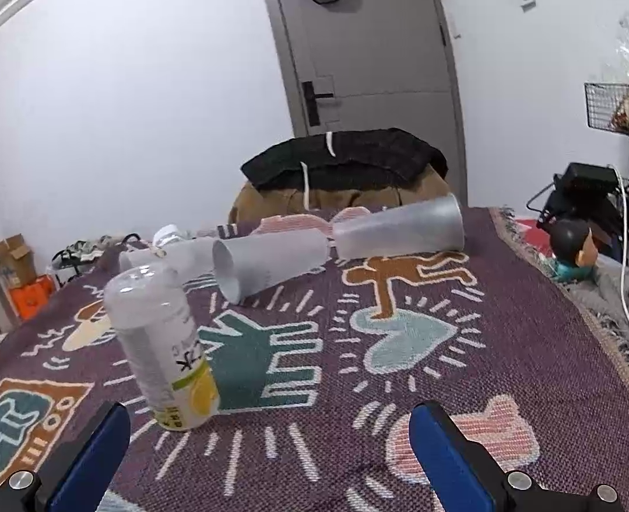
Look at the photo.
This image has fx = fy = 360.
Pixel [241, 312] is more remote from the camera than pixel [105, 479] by 35 cm.
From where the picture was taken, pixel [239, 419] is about 26 cm away.
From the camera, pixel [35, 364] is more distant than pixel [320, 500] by 18 cm.
